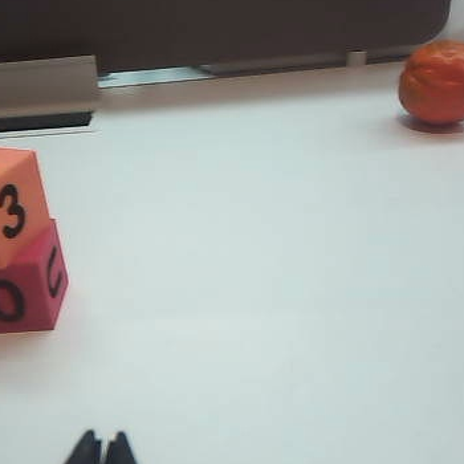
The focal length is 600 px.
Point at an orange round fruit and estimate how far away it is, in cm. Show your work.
Location: (444, 78)
Endpoints: (439, 125), (449, 41)
Size in the image = sqrt((449 - 439)^2 + (125 - 41)^2) = 85 px
Physical size: about 7.4 cm
Distance = focal length * physical size / size in the image = 600 * 7.4 / 85 = 52.2 cm
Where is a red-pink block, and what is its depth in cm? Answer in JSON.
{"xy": [17, 297], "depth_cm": 35.2}
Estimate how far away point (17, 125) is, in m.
0.695
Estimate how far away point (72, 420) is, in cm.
30.0
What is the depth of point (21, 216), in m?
0.345
